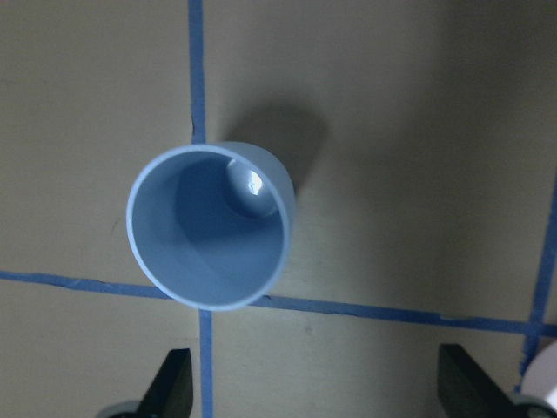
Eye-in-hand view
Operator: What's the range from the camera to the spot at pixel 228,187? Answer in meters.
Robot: 0.287 meters
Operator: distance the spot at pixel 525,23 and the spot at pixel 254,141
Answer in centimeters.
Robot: 18.0 centimeters
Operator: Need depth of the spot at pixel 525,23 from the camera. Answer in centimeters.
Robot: 23.9 centimeters
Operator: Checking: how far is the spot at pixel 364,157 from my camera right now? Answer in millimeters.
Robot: 270 millimeters
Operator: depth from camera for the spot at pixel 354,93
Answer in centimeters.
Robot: 26.2 centimeters
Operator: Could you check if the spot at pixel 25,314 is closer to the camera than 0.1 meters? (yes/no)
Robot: no
